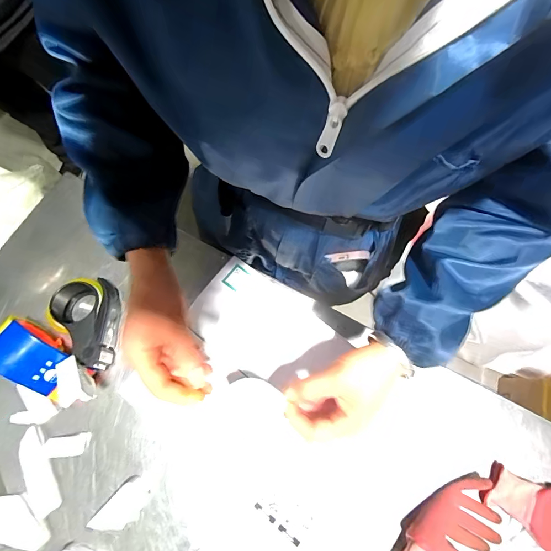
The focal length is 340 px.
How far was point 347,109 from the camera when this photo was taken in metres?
0.18

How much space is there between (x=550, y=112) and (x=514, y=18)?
8.9 centimetres

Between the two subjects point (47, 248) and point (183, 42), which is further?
point (47, 248)

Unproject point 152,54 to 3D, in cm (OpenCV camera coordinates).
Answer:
(-8.3, -14.9, 22.9)

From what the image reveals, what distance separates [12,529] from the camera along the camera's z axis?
1.736 ft

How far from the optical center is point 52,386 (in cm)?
54.5

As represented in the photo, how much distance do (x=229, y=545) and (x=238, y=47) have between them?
2.094 feet

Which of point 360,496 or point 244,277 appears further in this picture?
point 360,496

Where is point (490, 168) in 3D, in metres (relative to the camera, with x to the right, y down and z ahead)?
(0.158, -0.079, 0.250)

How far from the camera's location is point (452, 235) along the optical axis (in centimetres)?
33.0

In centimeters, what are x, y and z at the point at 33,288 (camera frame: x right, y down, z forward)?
(-46.0, 2.5, 64.7)

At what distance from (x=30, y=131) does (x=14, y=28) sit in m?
0.87

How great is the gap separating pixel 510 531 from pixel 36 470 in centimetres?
74.4

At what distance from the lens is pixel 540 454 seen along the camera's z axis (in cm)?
54.9

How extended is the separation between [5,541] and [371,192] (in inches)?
28.89

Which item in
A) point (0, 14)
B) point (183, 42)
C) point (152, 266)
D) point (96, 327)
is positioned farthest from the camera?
point (0, 14)

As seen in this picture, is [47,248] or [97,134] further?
[47,248]

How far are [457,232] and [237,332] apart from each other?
11.43 inches

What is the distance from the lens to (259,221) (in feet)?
1.51

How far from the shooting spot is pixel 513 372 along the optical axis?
1.21 metres

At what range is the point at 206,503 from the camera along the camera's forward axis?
543mm

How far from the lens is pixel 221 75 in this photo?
0.700ft

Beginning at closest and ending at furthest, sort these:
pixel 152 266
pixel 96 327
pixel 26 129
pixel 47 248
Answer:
pixel 152 266 < pixel 96 327 < pixel 47 248 < pixel 26 129
